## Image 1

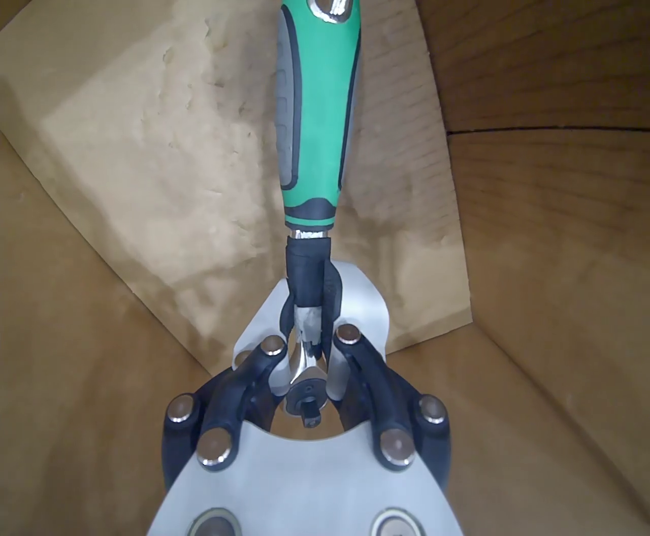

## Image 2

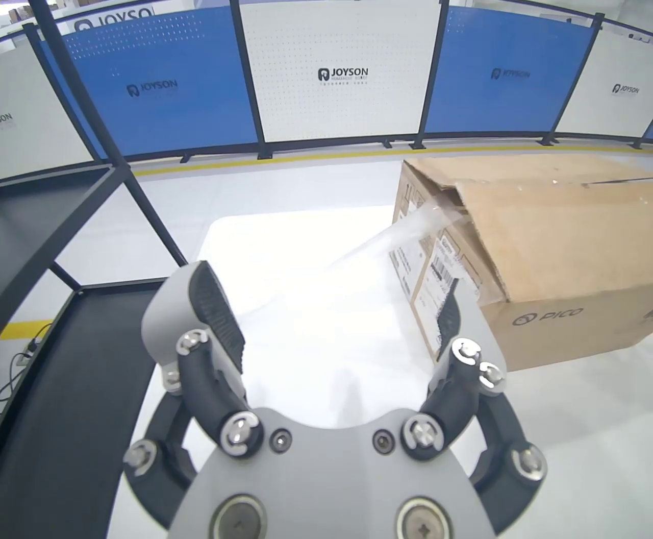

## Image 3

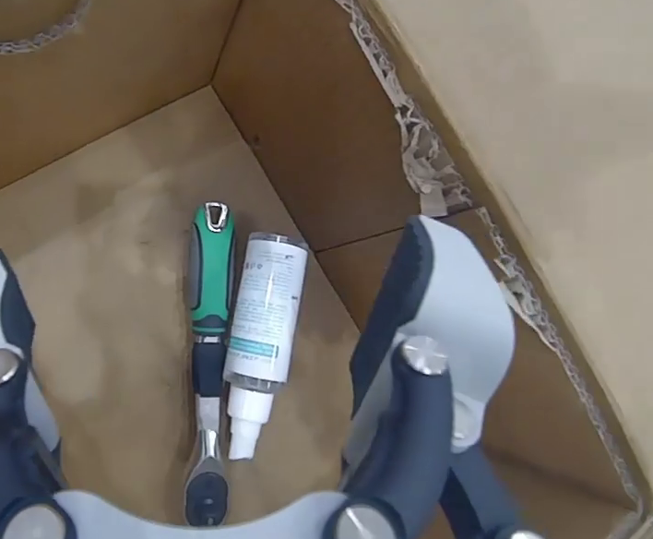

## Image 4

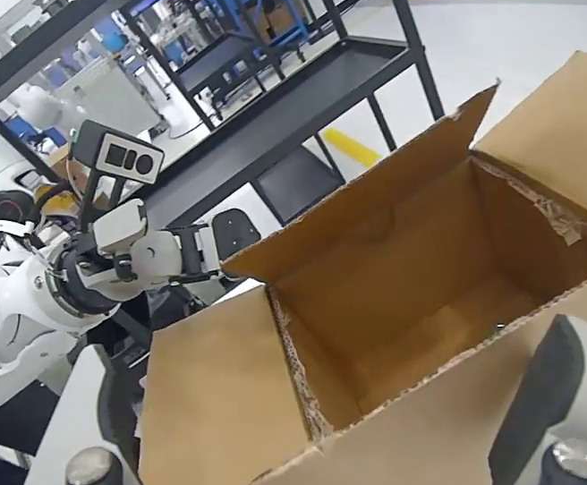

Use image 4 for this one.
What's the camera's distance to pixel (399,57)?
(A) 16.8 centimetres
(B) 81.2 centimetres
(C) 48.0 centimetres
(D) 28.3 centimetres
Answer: (B) 81.2 centimetres
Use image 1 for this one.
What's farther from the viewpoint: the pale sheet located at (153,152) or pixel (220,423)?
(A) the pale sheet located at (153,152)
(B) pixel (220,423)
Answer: (A) the pale sheet located at (153,152)
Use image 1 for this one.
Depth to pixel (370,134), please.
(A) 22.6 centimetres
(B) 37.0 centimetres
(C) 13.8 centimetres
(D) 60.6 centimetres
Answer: (C) 13.8 centimetres
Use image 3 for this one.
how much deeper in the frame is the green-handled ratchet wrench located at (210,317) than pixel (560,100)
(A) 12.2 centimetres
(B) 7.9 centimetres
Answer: (B) 7.9 centimetres
